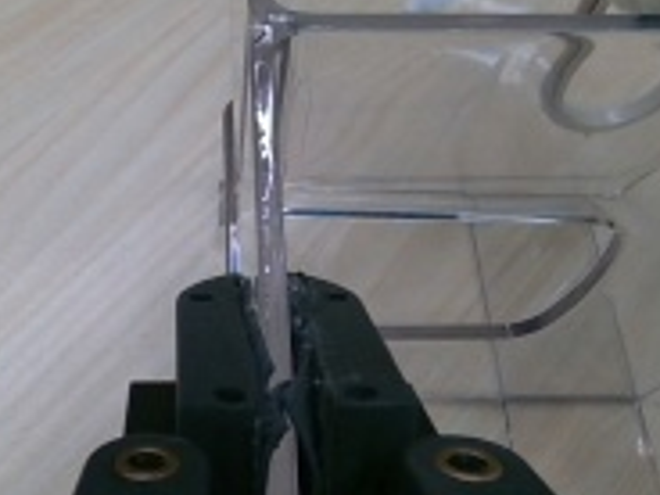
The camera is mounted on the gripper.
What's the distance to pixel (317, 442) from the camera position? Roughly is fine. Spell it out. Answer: Eight centimetres.
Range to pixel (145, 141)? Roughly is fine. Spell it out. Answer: Twenty-seven centimetres.
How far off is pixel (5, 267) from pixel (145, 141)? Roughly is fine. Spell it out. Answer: Seven centimetres.
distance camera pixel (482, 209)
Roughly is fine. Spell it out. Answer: Twenty-six centimetres.
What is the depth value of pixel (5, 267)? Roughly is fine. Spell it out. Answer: Twenty-four centimetres.
